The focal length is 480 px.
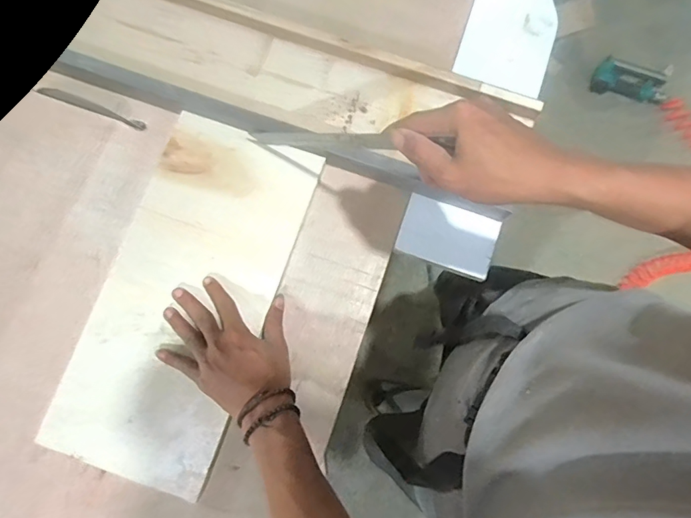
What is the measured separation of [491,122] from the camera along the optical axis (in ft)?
1.17

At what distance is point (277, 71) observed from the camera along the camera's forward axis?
2.069 ft

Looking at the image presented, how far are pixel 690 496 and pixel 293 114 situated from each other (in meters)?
0.54

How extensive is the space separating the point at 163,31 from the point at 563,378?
62.4 cm

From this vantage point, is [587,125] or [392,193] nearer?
[392,193]

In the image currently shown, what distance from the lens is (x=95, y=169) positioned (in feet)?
1.99

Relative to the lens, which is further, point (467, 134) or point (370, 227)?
point (370, 227)

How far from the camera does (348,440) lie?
1.46m

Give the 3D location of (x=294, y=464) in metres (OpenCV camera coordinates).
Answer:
(-0.044, 0.179, 0.417)

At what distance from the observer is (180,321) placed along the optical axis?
551mm

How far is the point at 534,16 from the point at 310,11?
32.0 cm

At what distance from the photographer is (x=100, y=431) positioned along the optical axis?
0.53 m

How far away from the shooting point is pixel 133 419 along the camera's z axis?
535 mm

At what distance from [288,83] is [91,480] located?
1.760 feet

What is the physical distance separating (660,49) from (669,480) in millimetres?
2130

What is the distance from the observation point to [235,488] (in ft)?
1.79

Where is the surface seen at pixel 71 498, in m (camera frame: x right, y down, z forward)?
(-0.311, 0.272, 0.543)

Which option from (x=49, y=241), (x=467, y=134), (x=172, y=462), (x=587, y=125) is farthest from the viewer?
(x=587, y=125)

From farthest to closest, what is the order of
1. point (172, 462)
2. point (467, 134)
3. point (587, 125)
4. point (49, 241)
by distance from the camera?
1. point (587, 125)
2. point (49, 241)
3. point (172, 462)
4. point (467, 134)

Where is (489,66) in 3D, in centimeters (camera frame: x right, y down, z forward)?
(20.1, -26.8, 66.5)

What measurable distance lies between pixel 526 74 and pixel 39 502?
31.74 inches

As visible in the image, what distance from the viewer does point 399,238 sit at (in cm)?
61.0
